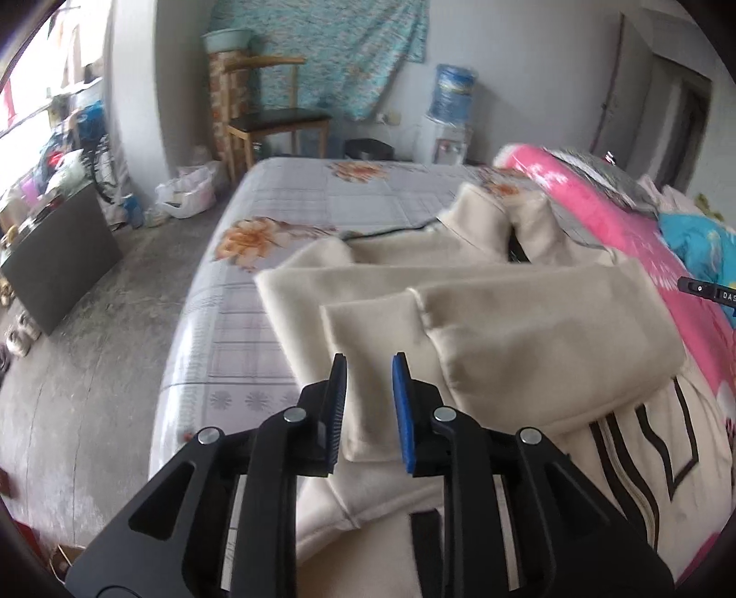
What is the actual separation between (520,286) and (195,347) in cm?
28.6

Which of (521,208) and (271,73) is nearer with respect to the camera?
(521,208)

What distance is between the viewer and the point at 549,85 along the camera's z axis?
1.370 metres

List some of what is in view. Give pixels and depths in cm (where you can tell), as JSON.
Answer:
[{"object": "big cream garment", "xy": [483, 313], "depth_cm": 21.4}, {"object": "grey flowered bedsheet", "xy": [285, 215], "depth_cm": 32.2}, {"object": "pink blanket", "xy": [612, 221]}]

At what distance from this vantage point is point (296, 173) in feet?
1.384

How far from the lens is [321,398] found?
0.284ft

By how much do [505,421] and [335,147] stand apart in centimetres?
171.0

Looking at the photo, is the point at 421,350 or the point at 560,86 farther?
the point at 560,86

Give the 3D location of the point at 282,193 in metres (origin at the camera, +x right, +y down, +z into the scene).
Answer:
(-0.122, -0.140, 0.366)

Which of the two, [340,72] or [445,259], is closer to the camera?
[445,259]

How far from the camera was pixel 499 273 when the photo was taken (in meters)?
0.253

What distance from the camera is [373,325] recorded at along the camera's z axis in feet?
0.626

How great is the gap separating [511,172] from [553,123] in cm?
190.6

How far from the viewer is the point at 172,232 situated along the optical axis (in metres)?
1.051

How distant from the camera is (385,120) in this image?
5.249 feet

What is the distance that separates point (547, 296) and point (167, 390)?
1.113ft

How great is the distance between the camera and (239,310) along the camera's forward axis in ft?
0.706

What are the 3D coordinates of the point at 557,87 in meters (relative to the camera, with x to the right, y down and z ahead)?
(1.447, -1.592, 1.371)
